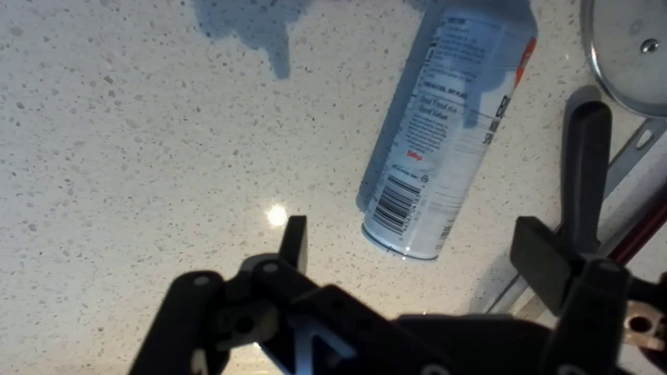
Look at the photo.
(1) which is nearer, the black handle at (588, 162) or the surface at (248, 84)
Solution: The surface at (248, 84)
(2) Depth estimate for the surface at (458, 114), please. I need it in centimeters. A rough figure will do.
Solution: Roughly 21 centimeters
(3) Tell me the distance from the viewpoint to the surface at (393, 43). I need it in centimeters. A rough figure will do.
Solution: Roughly 25 centimeters
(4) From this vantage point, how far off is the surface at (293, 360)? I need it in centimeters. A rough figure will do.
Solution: Roughly 10 centimeters
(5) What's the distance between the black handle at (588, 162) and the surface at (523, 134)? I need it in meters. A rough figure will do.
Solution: Roughly 0.05 meters
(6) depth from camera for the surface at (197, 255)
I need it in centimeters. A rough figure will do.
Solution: Roughly 27 centimeters
